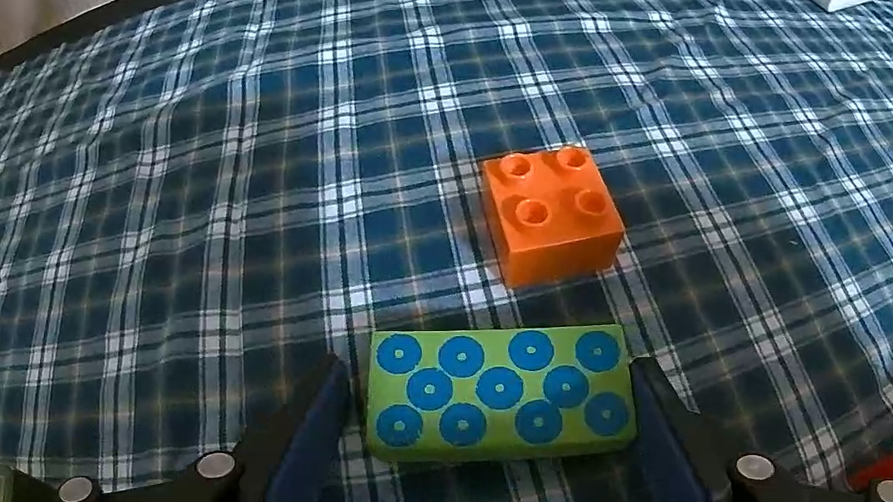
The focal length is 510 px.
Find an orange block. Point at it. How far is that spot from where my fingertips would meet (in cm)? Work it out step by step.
Where the fingertips would meet: at (480, 361), depth: about 13.1 cm
Orange block: at (556, 225), depth: about 13.0 cm
Ahead = object depth - fingertip depth = 13.0 - 13.1 = -0.1 cm
Right of the fingertips: about 1.9 cm
Down from the fingertips: about -3.5 cm
Distance = sqrt(ahead^2 + right^2 + down^2) = sqrt((-0.1)^2 + 1.9^2 + (-3.5)^2) = 4.0 cm
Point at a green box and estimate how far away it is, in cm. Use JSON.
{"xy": [449, 394], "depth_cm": 10.8}
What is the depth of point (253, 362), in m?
0.125
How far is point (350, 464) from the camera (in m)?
0.111
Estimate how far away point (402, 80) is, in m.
0.191
